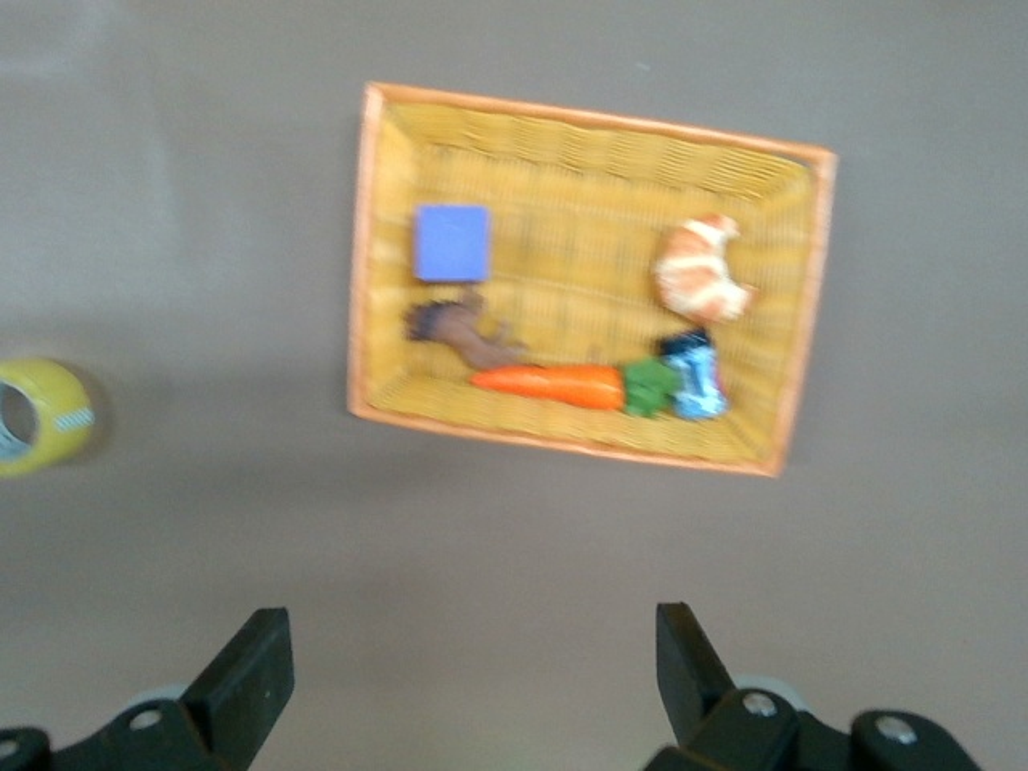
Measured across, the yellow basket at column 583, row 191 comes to 15.8 inches.
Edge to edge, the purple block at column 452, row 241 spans 2.4 inches.
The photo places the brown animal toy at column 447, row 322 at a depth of 22.8 inches.
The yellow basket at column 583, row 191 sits 22.8 inches from the camera.
